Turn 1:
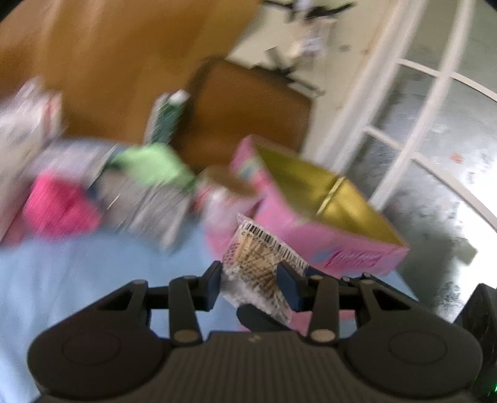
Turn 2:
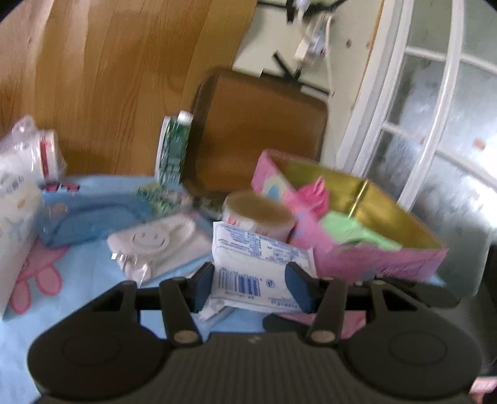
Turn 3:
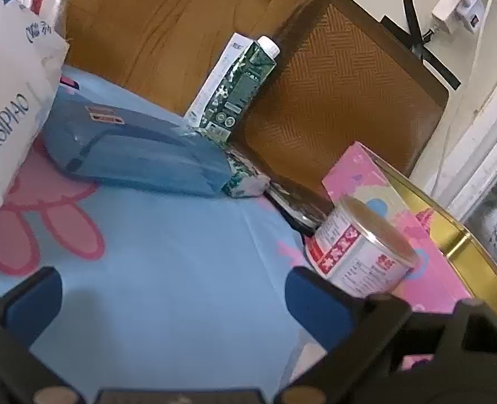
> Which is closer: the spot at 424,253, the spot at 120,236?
In the depth comparison of the spot at 424,253 and the spot at 120,236, the closer one is the spot at 120,236.
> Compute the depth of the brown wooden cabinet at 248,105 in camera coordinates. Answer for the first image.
By my estimate, the brown wooden cabinet at 248,105 is 490 mm from the camera.
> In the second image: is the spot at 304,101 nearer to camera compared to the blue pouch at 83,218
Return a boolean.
false
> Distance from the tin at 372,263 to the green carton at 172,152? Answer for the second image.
The green carton at 172,152 and the tin at 372,263 are 348 mm apart.
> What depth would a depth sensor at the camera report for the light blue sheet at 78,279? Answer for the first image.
The camera is separated from the light blue sheet at 78,279 by 144 mm.
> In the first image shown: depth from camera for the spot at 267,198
Relative to the camera, the spot at 267,198 sits at a depth of 294 mm.
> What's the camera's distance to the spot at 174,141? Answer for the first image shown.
The spot at 174,141 has a depth from the camera of 465 mm.
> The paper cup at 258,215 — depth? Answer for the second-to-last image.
The paper cup at 258,215 has a depth from the camera of 244 mm.
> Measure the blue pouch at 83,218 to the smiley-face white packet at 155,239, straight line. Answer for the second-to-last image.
The vector from the blue pouch at 83,218 to the smiley-face white packet at 155,239 has a length of 88 mm.
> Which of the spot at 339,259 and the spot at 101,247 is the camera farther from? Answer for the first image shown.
Between the spot at 339,259 and the spot at 101,247, the more distant from the lens is the spot at 339,259.
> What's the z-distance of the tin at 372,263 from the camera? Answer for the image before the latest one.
By my estimate, the tin at 372,263 is 234 mm from the camera.
